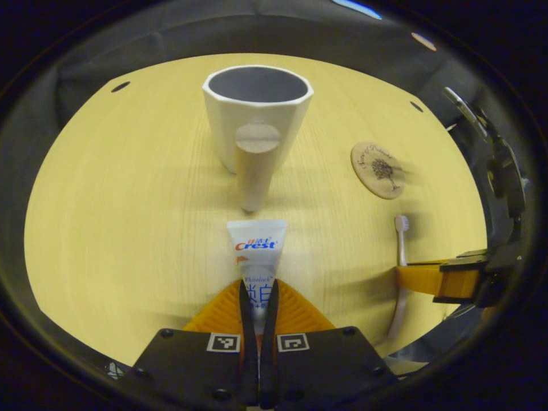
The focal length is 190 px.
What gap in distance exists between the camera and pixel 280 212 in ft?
0.558

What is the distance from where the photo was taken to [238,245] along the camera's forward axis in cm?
14.3

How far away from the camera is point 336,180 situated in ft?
0.635

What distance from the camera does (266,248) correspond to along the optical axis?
0.145m

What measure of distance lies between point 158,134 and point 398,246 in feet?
1.108

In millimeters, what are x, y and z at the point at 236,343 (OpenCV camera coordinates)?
(-16, 73, 59)

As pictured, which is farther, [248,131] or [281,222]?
[281,222]

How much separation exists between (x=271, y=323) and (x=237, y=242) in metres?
0.080

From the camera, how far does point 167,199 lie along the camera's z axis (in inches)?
6.05

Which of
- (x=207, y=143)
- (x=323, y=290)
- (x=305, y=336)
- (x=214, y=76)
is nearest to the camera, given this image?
(x=305, y=336)

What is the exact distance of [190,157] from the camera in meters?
0.174

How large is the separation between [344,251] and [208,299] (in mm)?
137

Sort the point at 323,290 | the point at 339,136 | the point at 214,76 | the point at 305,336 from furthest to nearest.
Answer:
1. the point at 339,136
2. the point at 323,290
3. the point at 214,76
4. the point at 305,336

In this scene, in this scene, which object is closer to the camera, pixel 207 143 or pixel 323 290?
pixel 323 290

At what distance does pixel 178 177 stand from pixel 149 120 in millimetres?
133

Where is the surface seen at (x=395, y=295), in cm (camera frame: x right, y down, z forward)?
(15.3, 12.3, 15.9)

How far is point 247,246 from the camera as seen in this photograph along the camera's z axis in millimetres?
142

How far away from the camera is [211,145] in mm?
183

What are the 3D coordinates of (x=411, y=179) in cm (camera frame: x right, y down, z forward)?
(22.0, -4.7, 22.3)

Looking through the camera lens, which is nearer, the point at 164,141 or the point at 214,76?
the point at 214,76

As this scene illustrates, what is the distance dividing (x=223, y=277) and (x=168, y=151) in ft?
0.535

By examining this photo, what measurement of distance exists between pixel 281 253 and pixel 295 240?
0.067ft

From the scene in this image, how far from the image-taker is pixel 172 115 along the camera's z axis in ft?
0.634
